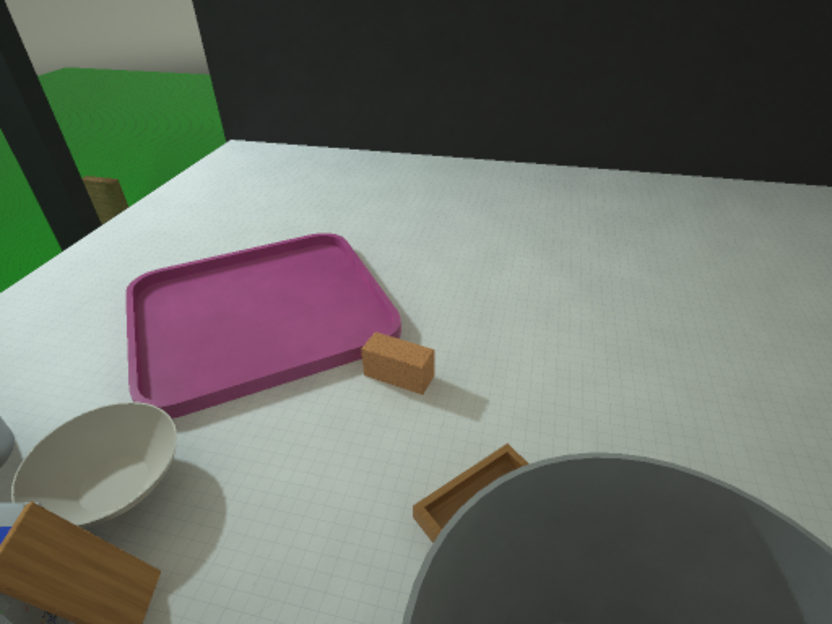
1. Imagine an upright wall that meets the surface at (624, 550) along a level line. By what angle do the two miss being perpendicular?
81 deg.
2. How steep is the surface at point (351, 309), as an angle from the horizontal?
0 deg.
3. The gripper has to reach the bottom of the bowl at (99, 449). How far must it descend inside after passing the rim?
3.2 centimetres.
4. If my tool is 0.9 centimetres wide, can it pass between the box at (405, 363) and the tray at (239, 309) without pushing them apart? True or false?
False.
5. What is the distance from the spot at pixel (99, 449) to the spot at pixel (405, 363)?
26.0 centimetres.
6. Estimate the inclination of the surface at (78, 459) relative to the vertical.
50 deg.
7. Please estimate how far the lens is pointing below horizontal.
38 deg.
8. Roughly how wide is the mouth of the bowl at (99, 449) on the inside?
10.8 centimetres.
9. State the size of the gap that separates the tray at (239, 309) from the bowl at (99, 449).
1.9 centimetres.
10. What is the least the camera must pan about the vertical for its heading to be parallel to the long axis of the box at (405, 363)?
64 deg.
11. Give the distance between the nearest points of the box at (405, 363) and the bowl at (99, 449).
16.5 centimetres.
